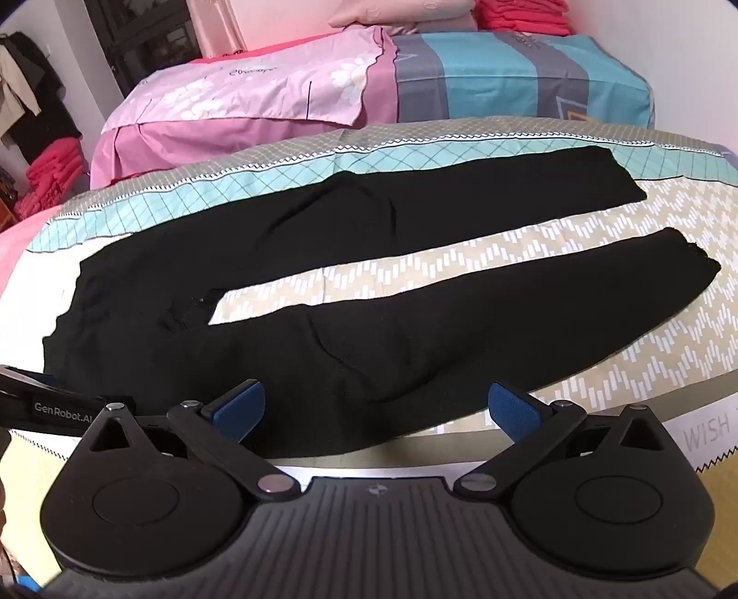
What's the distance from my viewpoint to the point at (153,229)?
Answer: About 40.4cm.
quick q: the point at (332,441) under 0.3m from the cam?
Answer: yep
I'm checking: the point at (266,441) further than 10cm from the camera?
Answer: yep
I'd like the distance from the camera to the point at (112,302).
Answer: Looks like 34.5cm.
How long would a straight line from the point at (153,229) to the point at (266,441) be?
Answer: approx 35.4cm
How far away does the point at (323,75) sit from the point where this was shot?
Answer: The point at (323,75) sits about 75.3cm away.
